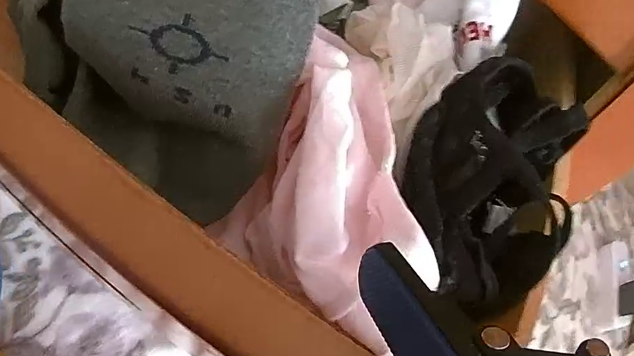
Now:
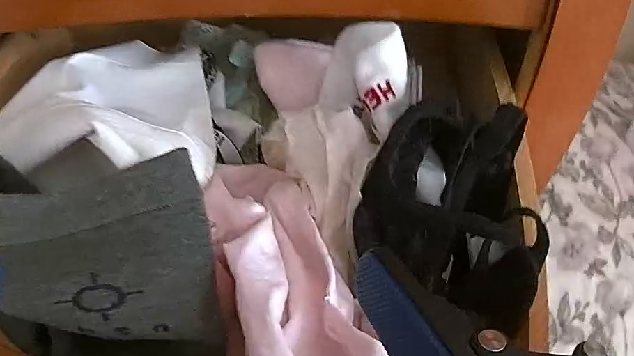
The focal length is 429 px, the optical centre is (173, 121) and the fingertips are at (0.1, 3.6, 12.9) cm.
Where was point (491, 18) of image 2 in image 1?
[591, 37]
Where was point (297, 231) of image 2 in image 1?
[363, 103]
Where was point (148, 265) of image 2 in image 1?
[245, 38]
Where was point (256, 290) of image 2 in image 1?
[332, 120]
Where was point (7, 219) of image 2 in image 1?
out of view
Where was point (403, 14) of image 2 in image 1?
out of view
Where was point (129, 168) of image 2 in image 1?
out of view
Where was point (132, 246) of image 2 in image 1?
[238, 12]
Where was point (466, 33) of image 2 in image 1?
[555, 41]
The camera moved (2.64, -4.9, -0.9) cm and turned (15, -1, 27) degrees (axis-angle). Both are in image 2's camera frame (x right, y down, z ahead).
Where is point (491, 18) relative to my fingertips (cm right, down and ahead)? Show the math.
Match in image 1: (591, 37)
Lens distortion: too large to triangulate
Depth by eye: about 15.2 cm
Right of the camera: about 14.5 cm
Down from the camera: about -4.7 cm
Offset = (right, down, depth) - fingertips = (14.5, -4.7, 15.2) - (0.1, 3.6, 12.9) = (14.4, -8.3, 2.3) cm
Would the fingertips close on that exact spot? no
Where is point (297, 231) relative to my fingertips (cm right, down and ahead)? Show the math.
Match in image 1: (363, 103)
Lens distortion: too large to triangulate
Depth by eye: about 17.1 cm
Right of the camera: about 5.2 cm
Down from the camera: about 4.6 cm
Offset = (right, down, depth) - fingertips = (5.2, 4.6, 17.1) - (0.1, 3.6, 12.9) = (5.1, 1.0, 4.2) cm
Would the fingertips close on that exact spot? no
